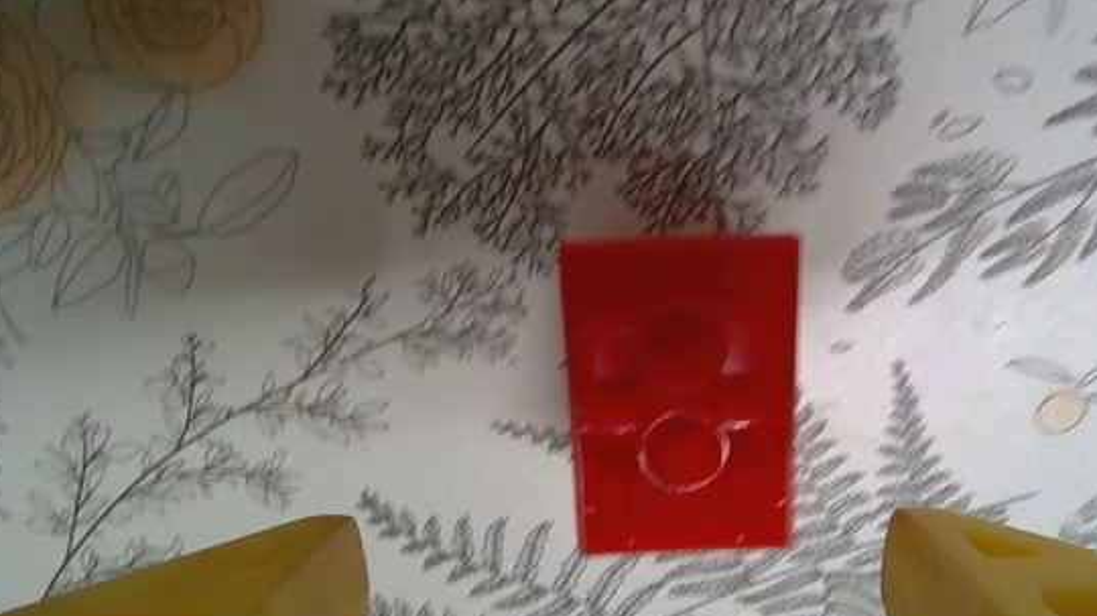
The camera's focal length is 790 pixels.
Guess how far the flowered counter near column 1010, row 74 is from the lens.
around 11.9 centimetres
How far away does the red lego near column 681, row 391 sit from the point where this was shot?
around 10.8 centimetres
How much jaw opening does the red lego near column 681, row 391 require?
around 3.1 centimetres
